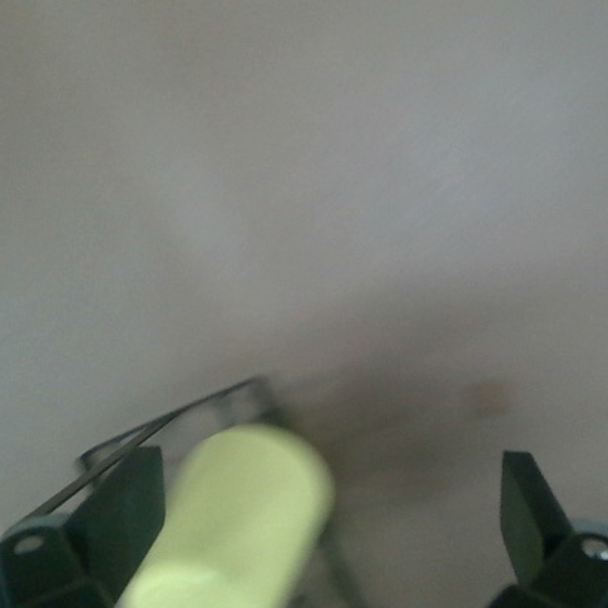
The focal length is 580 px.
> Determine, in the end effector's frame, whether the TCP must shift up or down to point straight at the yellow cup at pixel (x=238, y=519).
down
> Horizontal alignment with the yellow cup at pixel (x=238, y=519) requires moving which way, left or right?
left
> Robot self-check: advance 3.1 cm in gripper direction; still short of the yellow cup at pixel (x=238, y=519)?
yes
